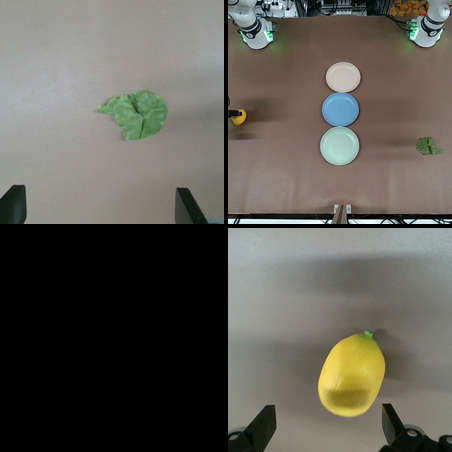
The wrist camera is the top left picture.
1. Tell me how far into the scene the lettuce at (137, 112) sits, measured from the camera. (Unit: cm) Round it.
about 51 cm
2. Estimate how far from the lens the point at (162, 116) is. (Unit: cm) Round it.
about 51 cm
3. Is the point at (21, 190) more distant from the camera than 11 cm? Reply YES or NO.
YES
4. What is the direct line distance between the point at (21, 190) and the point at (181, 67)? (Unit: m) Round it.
about 0.42 m
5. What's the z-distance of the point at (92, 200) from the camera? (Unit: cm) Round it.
about 53 cm
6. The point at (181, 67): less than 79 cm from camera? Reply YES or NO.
YES
